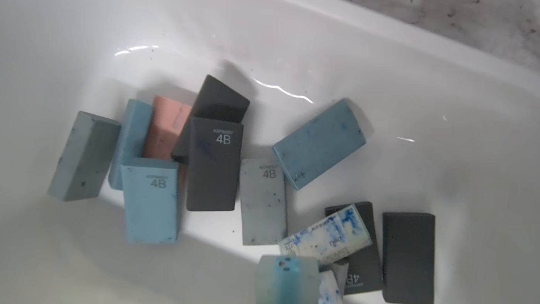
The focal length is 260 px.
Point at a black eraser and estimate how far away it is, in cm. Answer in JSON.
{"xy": [407, 227], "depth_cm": 13.8}
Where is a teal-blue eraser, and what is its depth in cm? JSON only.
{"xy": [130, 146], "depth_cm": 13.8}
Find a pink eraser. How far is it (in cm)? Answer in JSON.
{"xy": [171, 112], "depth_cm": 14.2}
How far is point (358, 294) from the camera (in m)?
0.141
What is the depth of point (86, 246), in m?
0.156
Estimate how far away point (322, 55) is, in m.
0.114
